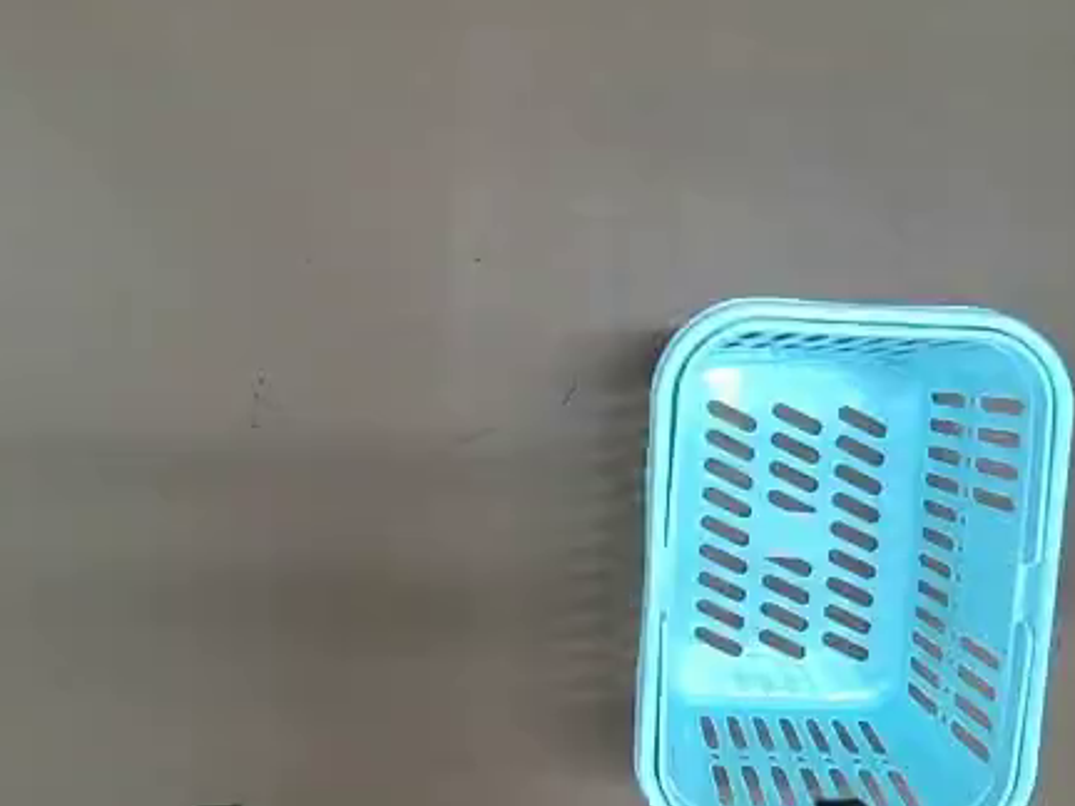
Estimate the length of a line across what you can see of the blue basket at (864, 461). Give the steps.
Actual size ≈ 19.8 cm
Edges: (649, 571), (1054, 589)
Size in pixels = √((1054 − 649)² + (589 − 571)²) = 405 px
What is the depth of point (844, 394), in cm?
60.3
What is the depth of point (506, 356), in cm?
60.0
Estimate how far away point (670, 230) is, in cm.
59.1
